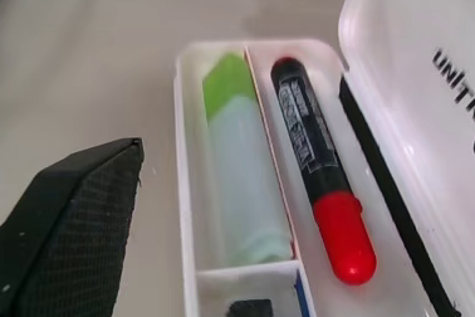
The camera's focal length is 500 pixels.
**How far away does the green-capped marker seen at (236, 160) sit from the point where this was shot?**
Close to 209mm.

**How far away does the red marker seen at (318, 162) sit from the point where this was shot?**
Close to 209mm.

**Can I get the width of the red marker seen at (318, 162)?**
Close to 18mm.

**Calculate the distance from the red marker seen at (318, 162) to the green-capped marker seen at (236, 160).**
I'd say 34mm.

